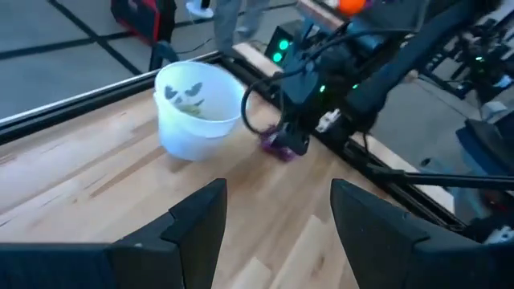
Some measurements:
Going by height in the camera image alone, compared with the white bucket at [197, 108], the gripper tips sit lower.
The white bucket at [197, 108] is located 42 cm from the end effector's fingertips.
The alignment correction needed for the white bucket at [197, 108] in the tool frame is 13 cm left and 5 cm down.
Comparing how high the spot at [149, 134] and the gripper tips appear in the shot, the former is higher.
